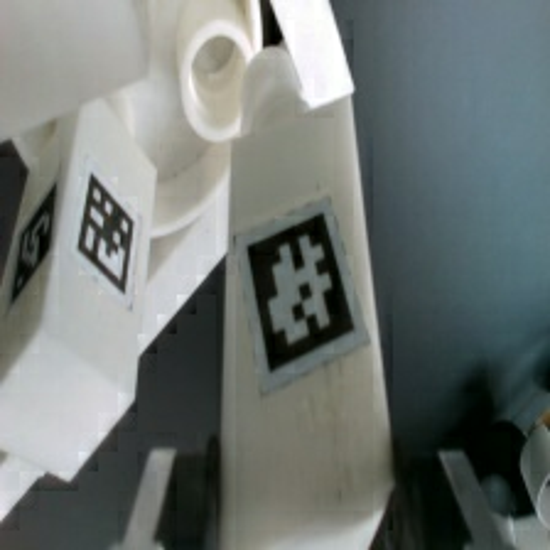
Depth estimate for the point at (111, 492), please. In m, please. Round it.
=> Roughly 0.32 meters.
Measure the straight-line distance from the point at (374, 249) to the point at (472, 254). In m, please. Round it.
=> Roughly 0.10 meters.
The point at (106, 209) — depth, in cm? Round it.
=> Roughly 15 centimeters.
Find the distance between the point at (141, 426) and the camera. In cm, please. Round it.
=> Roughly 29 centimeters.
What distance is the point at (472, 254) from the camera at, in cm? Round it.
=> Roughly 33 centimeters.
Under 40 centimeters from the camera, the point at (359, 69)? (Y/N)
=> Y.
